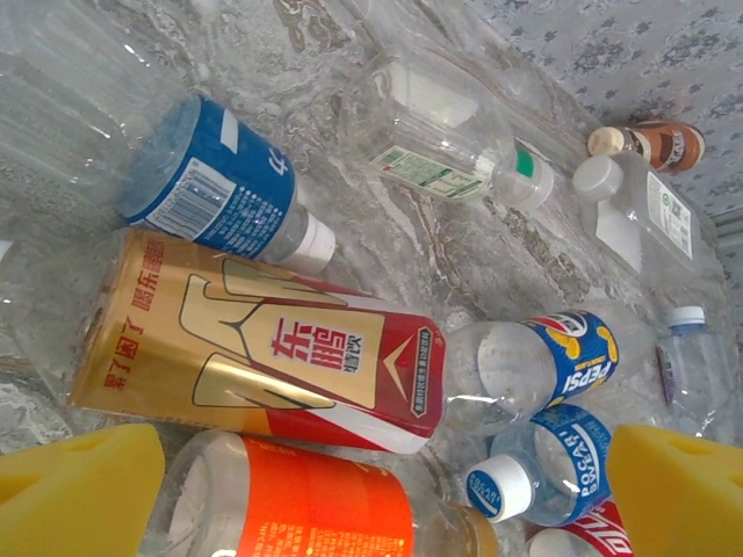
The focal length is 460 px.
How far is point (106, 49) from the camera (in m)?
0.150
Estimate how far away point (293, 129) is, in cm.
26.6
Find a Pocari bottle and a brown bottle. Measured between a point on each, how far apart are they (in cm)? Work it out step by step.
Pocari bottle: pixel (213, 196), depth ~ 16.5 cm
Brown bottle: pixel (671, 145), depth ~ 49.3 cm
Gap across the image ~ 39.9 cm
Depth gap = 49.3 - 16.5 = 32.8 cm
Total distance = sqrt(gap across the image**2 + depth gap**2) = sqrt(39.9**2 + 32.8**2) = 51.7 cm
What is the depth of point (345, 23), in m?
0.312
